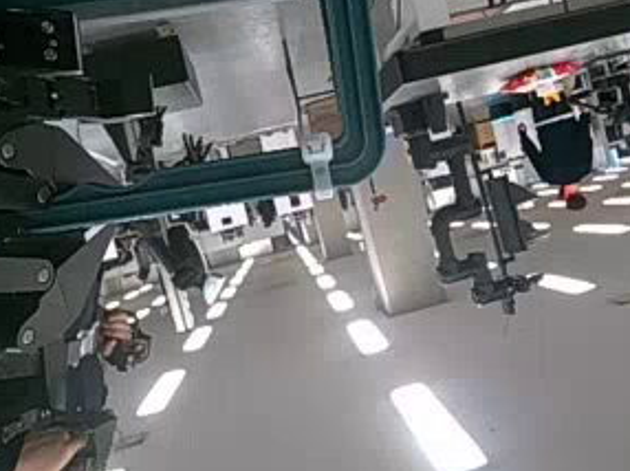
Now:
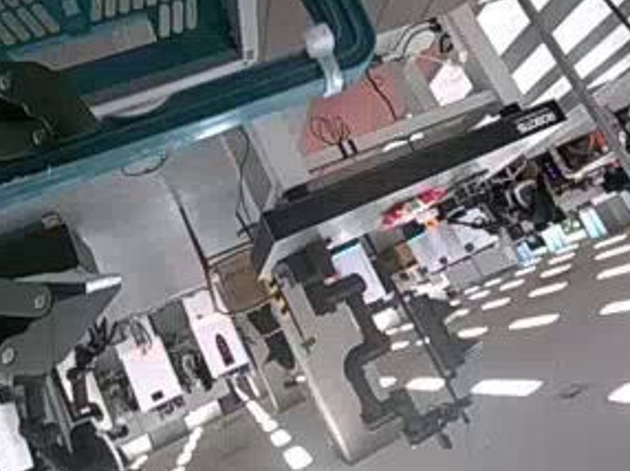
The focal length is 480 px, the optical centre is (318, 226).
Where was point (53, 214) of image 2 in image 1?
[167, 24]
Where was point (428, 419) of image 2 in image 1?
[499, 285]
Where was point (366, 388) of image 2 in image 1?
[448, 245]
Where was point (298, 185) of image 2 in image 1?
[434, 29]
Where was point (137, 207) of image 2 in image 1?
[242, 32]
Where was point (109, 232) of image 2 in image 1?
[212, 54]
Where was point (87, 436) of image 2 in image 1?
[181, 237]
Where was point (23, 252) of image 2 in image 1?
[137, 57]
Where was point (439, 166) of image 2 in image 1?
[588, 33]
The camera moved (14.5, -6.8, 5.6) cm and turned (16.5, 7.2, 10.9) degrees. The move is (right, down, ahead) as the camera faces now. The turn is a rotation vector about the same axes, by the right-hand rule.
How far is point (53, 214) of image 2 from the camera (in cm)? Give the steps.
Match in image 1: (167, 24)
Lens distortion: small
Without the rotation = (167, 24) rotated by (-16.5, -7.2, -10.9) degrees = (88, 203)
Parallax in x = 88 − 53 = 35 px
Pixels from centre = 88 − 318 = -230 px
Depth = (focal length × move right − pixels from centre × move ahead) ÷ parallax = (480 × 14.5 − (-230) × 5.6) ÷ 35 = (6960 − (-1288)) ÷ 35 = 8248 ÷ 35 = 235.7 cm
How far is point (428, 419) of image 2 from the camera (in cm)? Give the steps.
Match in image 1: (499, 285)
Lens distortion: small
Without the rotation = (499, 285) rotated by (-16.5, -7.2, -10.9) degrees = (464, 396)
Parallax in x = 464 − 428 = 36 px
Pixels from centre = 464 − 318 = 146 px
Depth = (focal length × move right − pixels from centre × move ahead) ÷ parallax = (480 × 14.5 − 146 × 5.6) ÷ 36 = (6960 − 817.6) ÷ 36 = 6142.4 ÷ 36 = 170.6 cm
